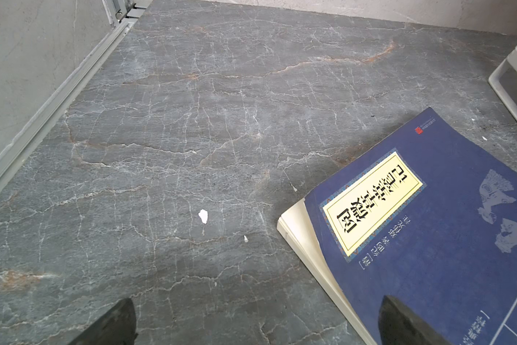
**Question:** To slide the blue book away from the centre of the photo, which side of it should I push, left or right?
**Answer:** Left.

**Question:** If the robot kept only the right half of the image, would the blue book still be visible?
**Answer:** Yes.

